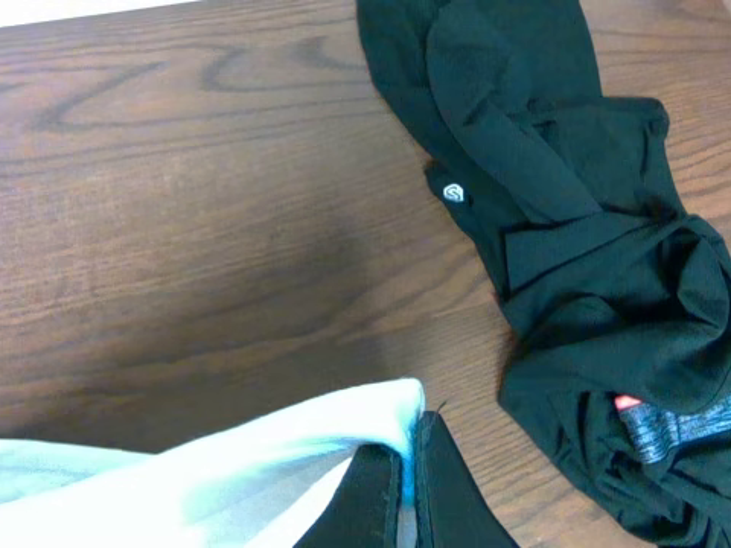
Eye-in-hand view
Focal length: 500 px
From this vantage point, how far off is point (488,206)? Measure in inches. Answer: Somewhere near 15.8 in.
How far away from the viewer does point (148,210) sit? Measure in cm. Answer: Around 41.5 cm.
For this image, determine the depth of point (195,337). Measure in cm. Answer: Roughly 38.6 cm.
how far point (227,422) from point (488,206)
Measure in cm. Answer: Roughly 26.1 cm.
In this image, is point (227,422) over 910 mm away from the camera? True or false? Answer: false
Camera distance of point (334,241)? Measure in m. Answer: Its depth is about 0.412 m.
